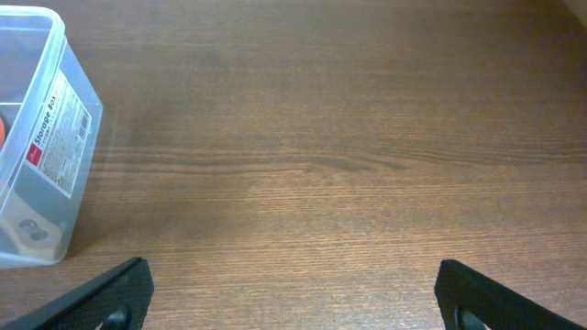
> The container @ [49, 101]: does the gripper go up or down in its camera picture to point straight at it? Format: JSON
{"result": "up"}
